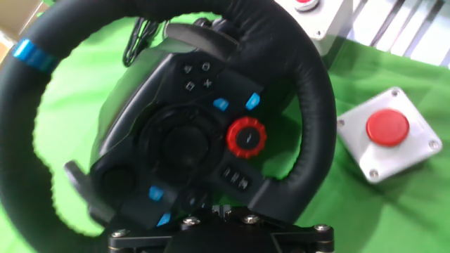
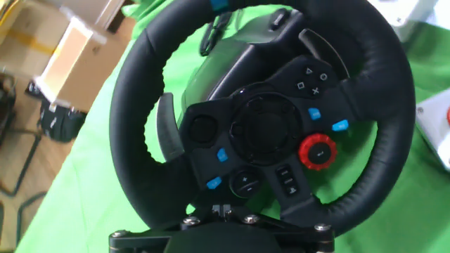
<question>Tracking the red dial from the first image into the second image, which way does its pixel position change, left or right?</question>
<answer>Right</answer>
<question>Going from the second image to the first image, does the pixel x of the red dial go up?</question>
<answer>No</answer>
